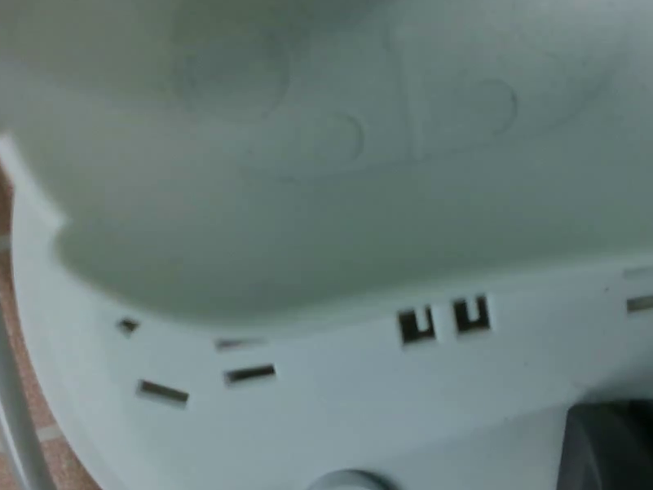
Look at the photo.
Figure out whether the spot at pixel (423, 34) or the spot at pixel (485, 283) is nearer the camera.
That's the spot at pixel (485, 283).
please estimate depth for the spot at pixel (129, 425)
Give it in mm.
Maybe 121 millimetres.
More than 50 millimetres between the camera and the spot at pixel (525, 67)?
yes
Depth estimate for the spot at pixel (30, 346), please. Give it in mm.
121 millimetres or so.
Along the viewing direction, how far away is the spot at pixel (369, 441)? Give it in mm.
That's 121 millimetres.
